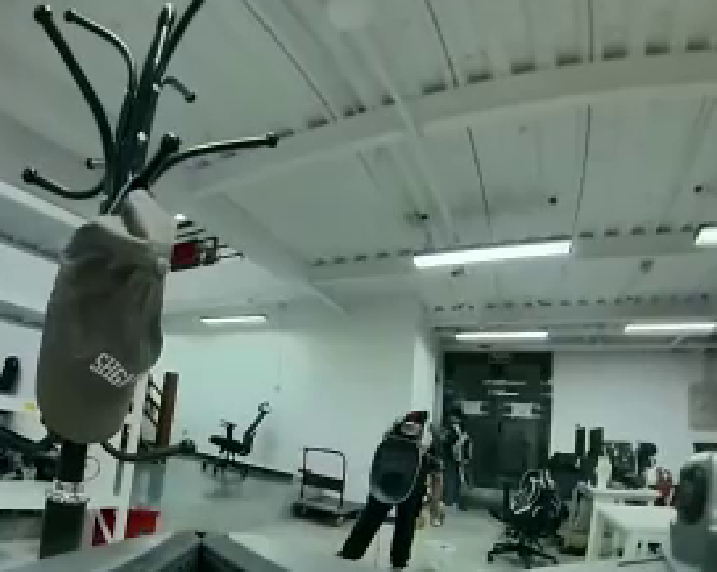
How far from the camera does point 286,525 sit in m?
3.50

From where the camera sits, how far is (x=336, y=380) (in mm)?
4803

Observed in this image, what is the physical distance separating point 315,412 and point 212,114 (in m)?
3.59

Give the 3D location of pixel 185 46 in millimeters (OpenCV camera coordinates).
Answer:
(-761, -1254, 1772)

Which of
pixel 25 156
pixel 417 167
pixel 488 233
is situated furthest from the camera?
pixel 488 233

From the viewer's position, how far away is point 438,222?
3579 mm

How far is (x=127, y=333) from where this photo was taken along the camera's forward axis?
0.30 m

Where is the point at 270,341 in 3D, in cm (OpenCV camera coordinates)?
(-111.0, 71.1, 507.4)

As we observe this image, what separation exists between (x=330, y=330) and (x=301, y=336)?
0.38 metres

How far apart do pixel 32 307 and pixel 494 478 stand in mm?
6059

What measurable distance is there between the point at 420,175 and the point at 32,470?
117.18 inches

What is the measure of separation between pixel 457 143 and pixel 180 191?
1886 millimetres

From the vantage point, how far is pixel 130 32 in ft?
5.31

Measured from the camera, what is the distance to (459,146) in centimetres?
264.4

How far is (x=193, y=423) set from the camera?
485.5 centimetres

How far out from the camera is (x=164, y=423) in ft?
13.87

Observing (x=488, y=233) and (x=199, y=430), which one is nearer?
(x=488, y=233)

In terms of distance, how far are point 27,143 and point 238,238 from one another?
1833mm

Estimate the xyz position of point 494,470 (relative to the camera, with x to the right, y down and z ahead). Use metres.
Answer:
(2.066, 2.508, 5.620)

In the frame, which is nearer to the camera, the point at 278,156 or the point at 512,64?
the point at 512,64

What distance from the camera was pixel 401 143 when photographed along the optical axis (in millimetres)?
2610

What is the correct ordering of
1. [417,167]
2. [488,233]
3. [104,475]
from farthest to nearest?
1. [488,233]
2. [417,167]
3. [104,475]

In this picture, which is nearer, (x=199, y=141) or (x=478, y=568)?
(x=199, y=141)
